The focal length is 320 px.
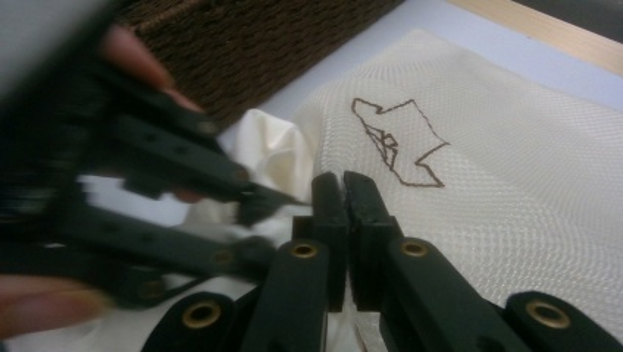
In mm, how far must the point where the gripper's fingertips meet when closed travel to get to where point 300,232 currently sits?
20

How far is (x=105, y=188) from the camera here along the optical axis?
27.1 centimetres

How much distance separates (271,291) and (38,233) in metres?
0.051

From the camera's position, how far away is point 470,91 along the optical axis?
0.968ft

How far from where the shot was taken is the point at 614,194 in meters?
0.238

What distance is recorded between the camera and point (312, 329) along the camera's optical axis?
0.062m

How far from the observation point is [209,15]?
0.711 ft

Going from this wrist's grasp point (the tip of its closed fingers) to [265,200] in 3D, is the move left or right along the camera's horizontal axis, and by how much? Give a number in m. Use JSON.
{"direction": "left", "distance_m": 0.029}

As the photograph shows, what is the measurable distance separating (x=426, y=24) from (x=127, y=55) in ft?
1.179

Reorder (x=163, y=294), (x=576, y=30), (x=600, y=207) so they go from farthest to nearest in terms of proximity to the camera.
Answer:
(x=576, y=30)
(x=600, y=207)
(x=163, y=294)

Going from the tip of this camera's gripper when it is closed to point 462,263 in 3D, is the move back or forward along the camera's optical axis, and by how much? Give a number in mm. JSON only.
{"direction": "forward", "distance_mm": 71}

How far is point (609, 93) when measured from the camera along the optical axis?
0.295m

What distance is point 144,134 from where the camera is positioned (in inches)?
3.58

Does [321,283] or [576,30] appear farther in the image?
[576,30]

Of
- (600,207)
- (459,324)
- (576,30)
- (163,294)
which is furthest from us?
(576,30)

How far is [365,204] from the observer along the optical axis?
0.106 m

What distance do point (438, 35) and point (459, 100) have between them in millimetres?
105

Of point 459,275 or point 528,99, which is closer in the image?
point 459,275

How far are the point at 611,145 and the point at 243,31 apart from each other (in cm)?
31.1

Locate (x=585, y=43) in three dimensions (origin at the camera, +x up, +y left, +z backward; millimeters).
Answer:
(136, -282, -326)

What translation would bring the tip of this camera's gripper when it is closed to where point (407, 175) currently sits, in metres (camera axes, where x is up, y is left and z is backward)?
(0.007, -0.058, -0.108)

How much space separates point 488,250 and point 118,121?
0.196 m

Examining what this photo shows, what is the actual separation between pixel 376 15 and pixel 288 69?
13.7cm

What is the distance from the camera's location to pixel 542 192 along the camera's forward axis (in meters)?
0.243

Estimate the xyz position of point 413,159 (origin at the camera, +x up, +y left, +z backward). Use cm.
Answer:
(1.2, -7.4, -23.0)

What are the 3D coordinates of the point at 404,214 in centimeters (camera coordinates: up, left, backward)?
(-2.5, -6.0, -20.4)

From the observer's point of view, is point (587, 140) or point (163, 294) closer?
point (163, 294)
